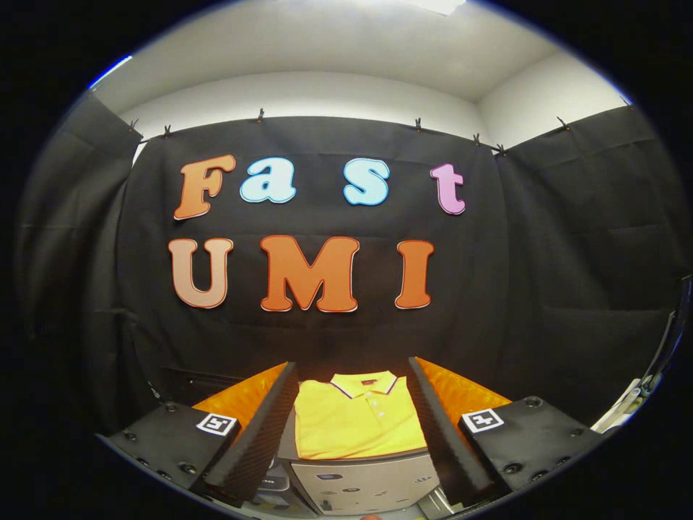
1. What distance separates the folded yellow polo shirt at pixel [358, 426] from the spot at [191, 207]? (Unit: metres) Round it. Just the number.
1.05
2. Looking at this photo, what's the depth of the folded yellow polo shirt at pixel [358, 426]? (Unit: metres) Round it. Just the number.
0.35
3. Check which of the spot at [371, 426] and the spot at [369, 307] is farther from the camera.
spot at [369, 307]
